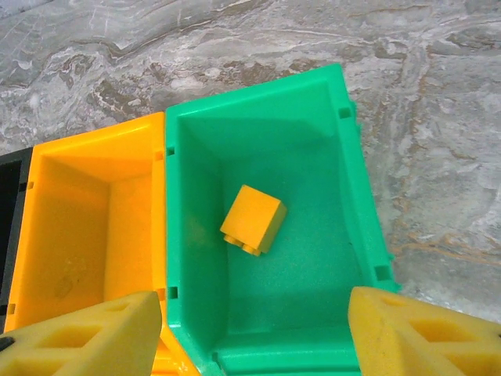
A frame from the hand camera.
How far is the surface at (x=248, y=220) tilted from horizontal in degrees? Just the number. 2
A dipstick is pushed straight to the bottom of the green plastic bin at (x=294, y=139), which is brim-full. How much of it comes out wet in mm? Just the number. 78
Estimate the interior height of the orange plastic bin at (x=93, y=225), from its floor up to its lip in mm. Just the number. 80
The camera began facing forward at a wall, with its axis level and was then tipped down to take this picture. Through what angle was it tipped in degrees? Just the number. 66
